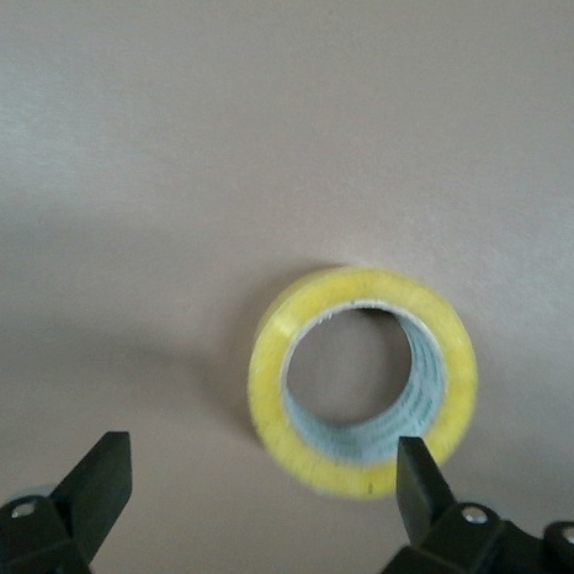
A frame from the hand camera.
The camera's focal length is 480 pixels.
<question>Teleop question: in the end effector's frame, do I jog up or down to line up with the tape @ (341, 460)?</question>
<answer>Shift down.</answer>
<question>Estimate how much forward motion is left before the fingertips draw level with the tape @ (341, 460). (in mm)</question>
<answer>61 millimeters more.</answer>
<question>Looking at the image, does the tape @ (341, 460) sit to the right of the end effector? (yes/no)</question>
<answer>Yes</answer>
